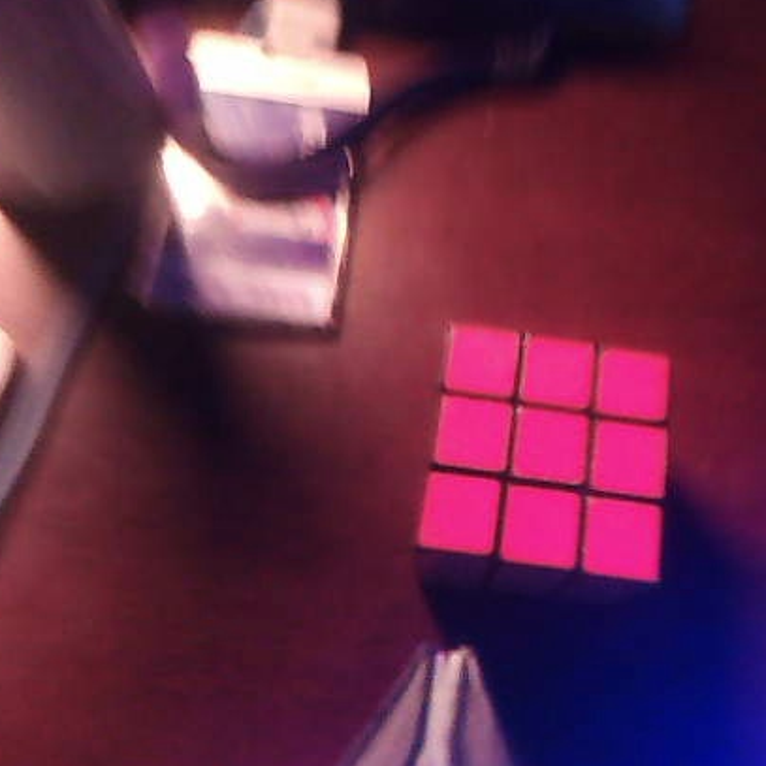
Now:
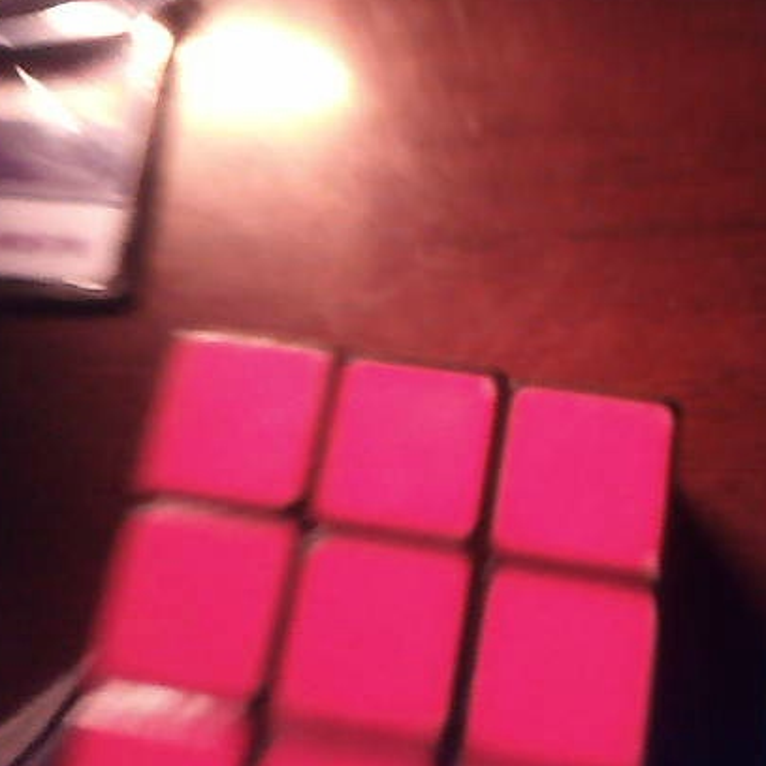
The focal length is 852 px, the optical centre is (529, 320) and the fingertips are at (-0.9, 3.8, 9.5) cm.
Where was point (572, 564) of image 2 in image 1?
[630, 419]
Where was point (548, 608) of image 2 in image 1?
[621, 434]
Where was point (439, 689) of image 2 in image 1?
[578, 461]
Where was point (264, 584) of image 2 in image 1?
[502, 427]
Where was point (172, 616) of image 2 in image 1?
[462, 433]
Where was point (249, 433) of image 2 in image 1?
[487, 368]
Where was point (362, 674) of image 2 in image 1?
[545, 455]
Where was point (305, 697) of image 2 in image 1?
[525, 470]
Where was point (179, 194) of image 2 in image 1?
[359, 283]
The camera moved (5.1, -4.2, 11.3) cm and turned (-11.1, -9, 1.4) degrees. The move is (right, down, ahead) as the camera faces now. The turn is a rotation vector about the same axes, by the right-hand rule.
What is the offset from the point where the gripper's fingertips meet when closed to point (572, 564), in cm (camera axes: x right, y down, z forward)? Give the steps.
Match in image 1: (630, 419)
Lens distortion: small
Without the rotation = (630, 419) rotated by (11.1, 9, -1.4) degrees = (770, 249)
Shift in y = 249 - 564 = -315 px
Pixels from centre = 249 - 320 = -71 px
Depth = (focal length * move down - pixels from centre * move ahead) / shift = (852 * (-4.2) - (-71) * 11.3) / (-315) = (-3578.4 - (-802.3)) / (-315) = -2776.1 / (-315) = 8.8 cm
Right of the camera = (x - centre x) * depth / focal length = (572 - 529) * 8.8 / 852 = 0.4 cm
Down from the camera = (y - centre y) * depth / focal length = (564 - 320) * 8.8 / 852 = 2.5 cm
Offset = (right, down, depth) - fingertips = (0.4, 2.5, 8.8) - (-0.9, 3.8, 9.5) = (1.3, -1.3, -0.7) cm
Would closing now pinch that exact spot? maybe
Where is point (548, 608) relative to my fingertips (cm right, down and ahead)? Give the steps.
Match in image 1: (621, 434)
Lens distortion: small
Without the rotation = (621, 434) rotated by (11.1, 9, -1.4) degrees = (760, 265)
Shift in y = 265 - 608 = -343 px
Pixels from centre = 265 - 320 = -55 px
Depth = (focal length * move down - pixels from centre * move ahead) / shift = (852 * (-4.2) - (-55) * 11.3) / (-343) = (-3578.4 - (-621.5)) / (-343) = -2956.9 / (-343) = 8.6 cm
Right of the camera = (x - centre x) * depth / focal length = (548 - 529) * 8.6 / 852 = 0.2 cm
Down from the camera = (y - centre y) * depth / focal length = (608 - 320) * 8.6 / 852 = 2.9 cm
Offset = (right, down, depth) - fingertips = (0.2, 2.9, 8.6) - (-0.9, 3.8, 9.5) = (1.1, -0.9, -0.9) cm
Would closing now pinch that exact spot? maybe
